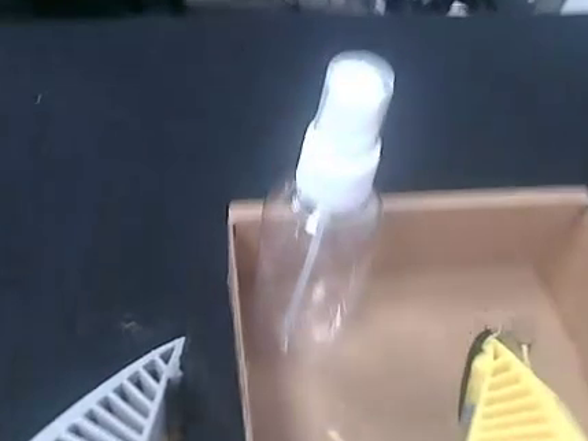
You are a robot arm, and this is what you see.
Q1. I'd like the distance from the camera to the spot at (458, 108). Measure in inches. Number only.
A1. 14.0

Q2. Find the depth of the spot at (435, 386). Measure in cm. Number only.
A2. 26.2

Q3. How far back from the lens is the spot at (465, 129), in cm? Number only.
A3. 34.7

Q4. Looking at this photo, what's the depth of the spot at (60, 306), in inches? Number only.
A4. 10.3

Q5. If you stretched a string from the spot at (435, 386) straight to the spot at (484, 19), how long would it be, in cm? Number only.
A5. 24.4

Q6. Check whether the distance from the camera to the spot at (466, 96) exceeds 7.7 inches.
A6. Yes

